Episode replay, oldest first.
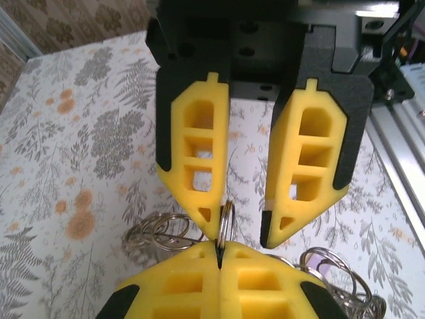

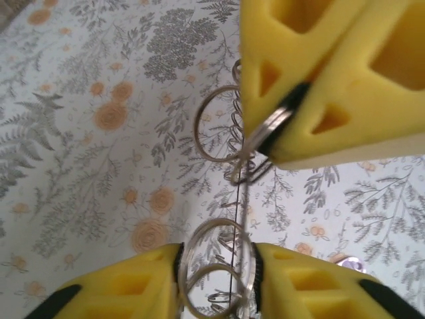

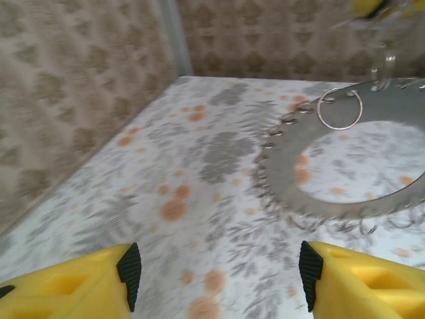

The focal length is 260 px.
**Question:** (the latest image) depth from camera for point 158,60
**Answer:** 80.1 centimetres

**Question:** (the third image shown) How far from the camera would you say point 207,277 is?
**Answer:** 34.2 centimetres

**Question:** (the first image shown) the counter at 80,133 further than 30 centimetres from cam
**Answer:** yes

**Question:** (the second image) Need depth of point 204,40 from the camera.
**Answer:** 39.4 centimetres

